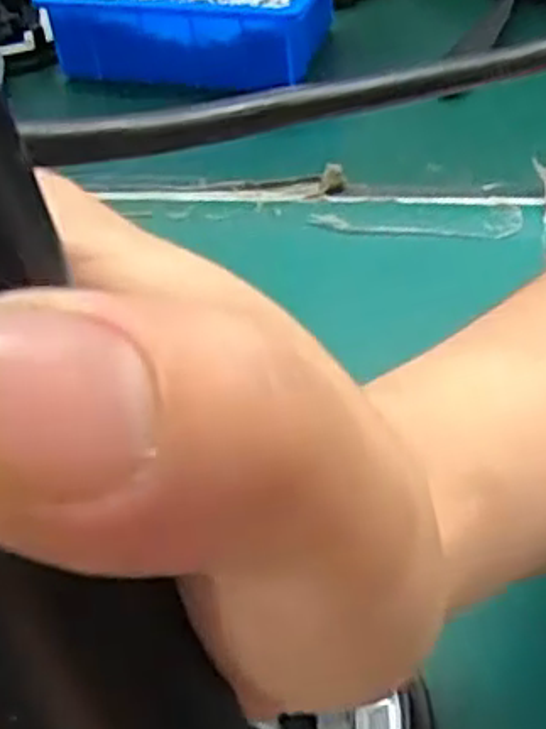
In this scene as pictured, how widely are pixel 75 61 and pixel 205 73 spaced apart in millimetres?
80

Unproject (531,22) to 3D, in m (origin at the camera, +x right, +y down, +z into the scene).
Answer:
(0.148, -0.195, 0.554)

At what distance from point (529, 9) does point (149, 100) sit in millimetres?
227

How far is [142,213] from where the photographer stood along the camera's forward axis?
44.3 cm

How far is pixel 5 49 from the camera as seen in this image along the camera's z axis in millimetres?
562

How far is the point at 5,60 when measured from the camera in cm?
55.8

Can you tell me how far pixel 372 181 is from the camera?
0.448 metres

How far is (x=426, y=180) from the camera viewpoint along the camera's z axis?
45.1 cm

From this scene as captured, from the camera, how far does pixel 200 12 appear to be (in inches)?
19.16

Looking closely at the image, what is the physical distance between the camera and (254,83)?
53.5cm

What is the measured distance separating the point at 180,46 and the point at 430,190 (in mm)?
164

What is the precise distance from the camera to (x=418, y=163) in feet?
1.504

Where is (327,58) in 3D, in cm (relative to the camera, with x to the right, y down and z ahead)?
(3.2, -18.3, 58.5)

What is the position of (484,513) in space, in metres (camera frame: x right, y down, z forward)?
(0.034, 0.023, 0.162)

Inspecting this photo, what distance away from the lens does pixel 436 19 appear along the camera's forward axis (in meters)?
0.616

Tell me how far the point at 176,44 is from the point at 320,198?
139 millimetres
